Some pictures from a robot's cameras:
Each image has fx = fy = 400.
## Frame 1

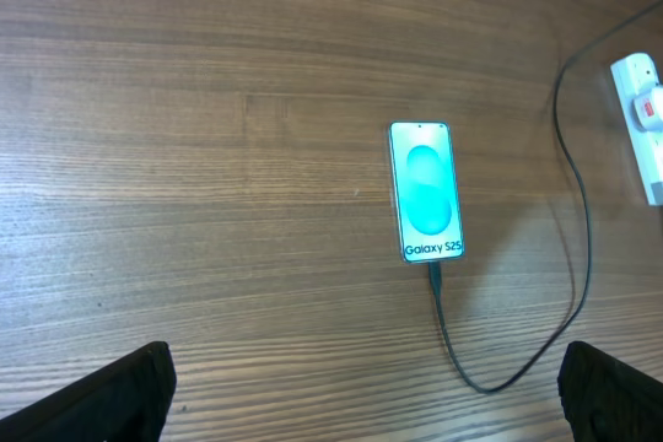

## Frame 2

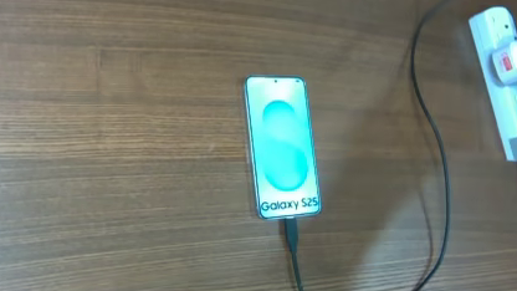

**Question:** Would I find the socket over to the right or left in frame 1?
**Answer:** right

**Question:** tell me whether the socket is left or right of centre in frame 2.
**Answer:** right

